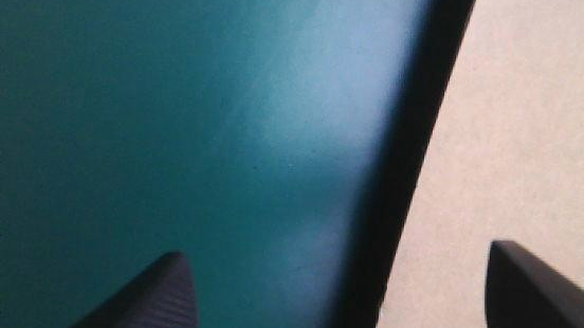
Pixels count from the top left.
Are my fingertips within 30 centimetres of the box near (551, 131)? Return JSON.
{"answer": true}
